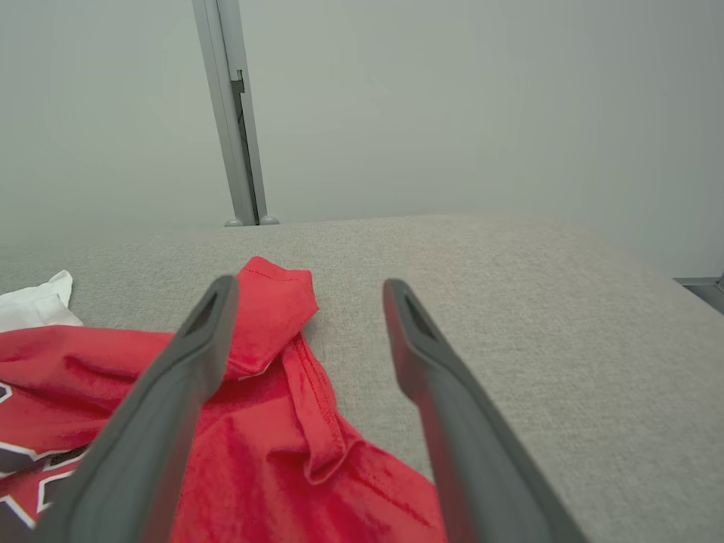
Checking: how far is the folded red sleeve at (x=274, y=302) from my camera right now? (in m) Approximately 0.230 m.
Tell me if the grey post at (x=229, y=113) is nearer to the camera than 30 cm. No
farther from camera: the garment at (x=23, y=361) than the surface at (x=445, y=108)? No
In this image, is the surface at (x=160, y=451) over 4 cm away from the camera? Yes
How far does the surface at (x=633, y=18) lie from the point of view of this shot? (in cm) About 56.6 cm.
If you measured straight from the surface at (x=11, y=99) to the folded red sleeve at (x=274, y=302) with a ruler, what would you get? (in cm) Somewhere around 67.8 cm.
